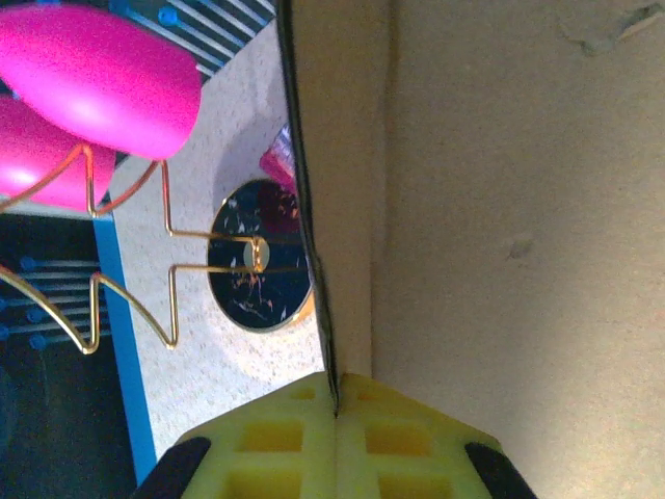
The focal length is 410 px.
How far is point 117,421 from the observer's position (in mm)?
573

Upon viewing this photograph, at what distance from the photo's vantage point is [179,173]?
0.518m

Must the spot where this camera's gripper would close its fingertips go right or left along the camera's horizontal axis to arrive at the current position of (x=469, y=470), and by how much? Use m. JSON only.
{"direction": "right", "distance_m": 0.018}

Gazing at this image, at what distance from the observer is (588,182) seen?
0.101m

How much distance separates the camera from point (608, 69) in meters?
0.090

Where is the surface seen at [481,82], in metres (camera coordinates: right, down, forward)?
(0.034, -0.038, 0.093)

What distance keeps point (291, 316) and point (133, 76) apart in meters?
0.229

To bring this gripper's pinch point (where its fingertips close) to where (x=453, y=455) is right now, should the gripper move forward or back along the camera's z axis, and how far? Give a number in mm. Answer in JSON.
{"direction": "back", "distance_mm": 34}

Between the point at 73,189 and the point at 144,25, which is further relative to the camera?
the point at 144,25

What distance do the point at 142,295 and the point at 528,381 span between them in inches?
20.97

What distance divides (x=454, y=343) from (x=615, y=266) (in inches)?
1.92

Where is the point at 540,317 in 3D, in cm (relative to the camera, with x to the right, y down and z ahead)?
(6.1, 2.0, 11.8)

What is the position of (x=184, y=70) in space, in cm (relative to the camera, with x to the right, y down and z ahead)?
(-10.2, -12.3, 27.6)

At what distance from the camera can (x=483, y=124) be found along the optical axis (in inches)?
3.80

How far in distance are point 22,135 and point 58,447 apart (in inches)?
16.84

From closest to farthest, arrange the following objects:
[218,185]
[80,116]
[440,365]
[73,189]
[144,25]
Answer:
[440,365]
[80,116]
[73,189]
[144,25]
[218,185]

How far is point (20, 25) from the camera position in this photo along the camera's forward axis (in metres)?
0.213

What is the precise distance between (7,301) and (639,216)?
0.660m

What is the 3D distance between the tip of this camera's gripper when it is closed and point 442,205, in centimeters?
5.4

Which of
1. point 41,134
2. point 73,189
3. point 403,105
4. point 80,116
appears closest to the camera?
point 403,105

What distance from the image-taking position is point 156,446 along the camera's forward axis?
0.524m

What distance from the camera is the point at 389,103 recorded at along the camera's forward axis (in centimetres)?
9.5

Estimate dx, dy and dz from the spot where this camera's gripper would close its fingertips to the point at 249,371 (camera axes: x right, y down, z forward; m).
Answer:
(-0.090, 0.097, 0.340)

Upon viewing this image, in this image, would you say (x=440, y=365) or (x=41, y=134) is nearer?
(x=440, y=365)

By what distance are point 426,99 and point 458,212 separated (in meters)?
0.030

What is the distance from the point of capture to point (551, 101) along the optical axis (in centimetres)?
9.4
